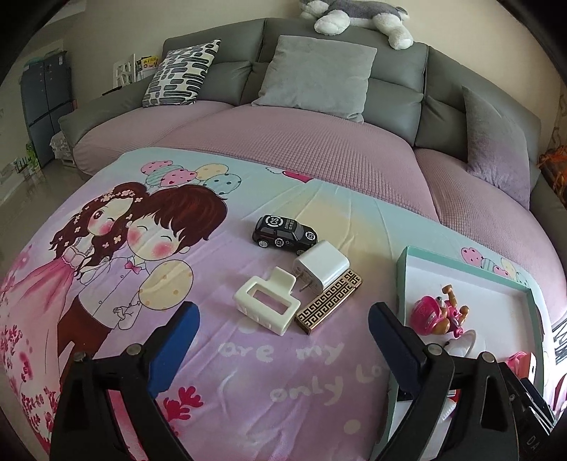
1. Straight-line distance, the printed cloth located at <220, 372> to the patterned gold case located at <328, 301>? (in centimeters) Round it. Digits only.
12
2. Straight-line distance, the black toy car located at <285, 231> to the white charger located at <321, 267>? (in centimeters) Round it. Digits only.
5
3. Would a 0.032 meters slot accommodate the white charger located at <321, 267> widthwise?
no
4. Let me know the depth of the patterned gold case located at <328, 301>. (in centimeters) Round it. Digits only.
19
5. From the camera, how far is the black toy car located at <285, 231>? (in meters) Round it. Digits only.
0.23
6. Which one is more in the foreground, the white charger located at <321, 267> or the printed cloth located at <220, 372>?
printed cloth
